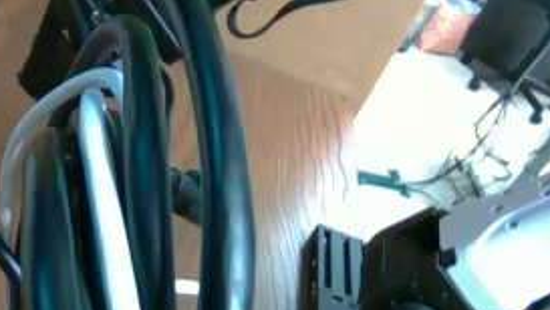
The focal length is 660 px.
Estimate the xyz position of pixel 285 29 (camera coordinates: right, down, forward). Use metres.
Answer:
(0.008, -0.171, 0.949)

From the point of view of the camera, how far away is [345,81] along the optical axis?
0.999 meters

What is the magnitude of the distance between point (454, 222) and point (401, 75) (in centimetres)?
342.6

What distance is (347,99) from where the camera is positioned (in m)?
1.002

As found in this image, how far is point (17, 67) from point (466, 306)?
0.531 m

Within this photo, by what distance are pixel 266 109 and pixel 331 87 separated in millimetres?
159

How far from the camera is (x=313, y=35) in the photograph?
3.138ft

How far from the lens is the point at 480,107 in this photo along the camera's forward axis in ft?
12.612

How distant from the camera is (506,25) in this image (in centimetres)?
392.3

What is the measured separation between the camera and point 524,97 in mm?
3814

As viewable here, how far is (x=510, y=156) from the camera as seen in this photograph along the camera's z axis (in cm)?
337.2

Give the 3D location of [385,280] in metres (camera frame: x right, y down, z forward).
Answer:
(0.069, 0.082, 0.439)

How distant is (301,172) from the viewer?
783 mm

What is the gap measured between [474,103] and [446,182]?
1044 millimetres

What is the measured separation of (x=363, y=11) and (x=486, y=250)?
0.582 m

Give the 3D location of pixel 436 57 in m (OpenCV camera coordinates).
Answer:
(0.918, -0.564, 4.250)

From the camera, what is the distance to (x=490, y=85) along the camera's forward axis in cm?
402.6
